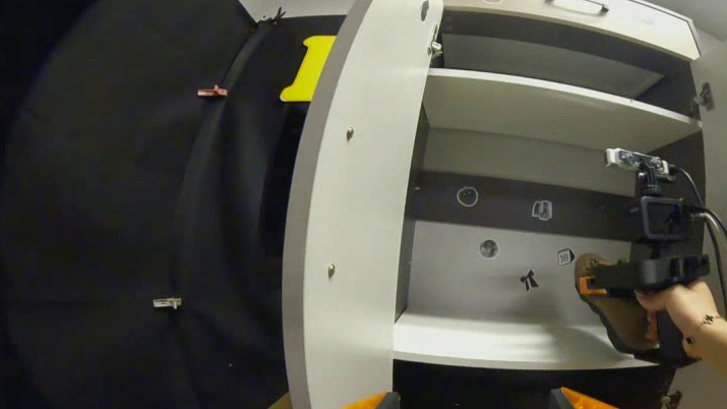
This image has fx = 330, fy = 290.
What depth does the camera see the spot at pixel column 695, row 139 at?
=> 13.6 inches
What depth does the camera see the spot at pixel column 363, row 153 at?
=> 10.5 inches
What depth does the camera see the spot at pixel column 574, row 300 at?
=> 23.1 inches
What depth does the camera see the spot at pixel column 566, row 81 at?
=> 25.4 inches
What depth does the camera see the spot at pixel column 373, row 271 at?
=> 12.8 inches
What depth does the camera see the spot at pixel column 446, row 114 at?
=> 25.5 inches
